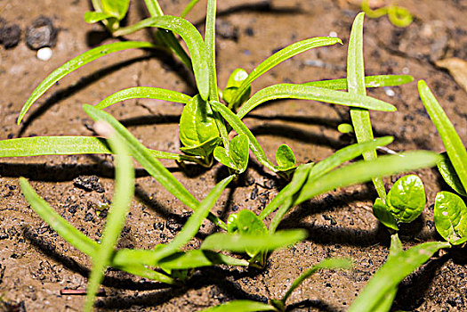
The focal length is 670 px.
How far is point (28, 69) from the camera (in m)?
0.163
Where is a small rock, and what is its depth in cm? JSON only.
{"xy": [41, 33], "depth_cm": 16.5}
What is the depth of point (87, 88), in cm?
16.0
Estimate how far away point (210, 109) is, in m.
0.139
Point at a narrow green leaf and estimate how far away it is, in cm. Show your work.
Position in the image: (359, 89)
Edges: (356, 18), (382, 200)
Size in the image = √((382 − 356)² + (200 − 18)²) = 184 px
Real size ≈ 3.8 cm
Distance from the camera = focal length × real size / size in the image = 670 × 3.8 / 184 = 13.8 cm
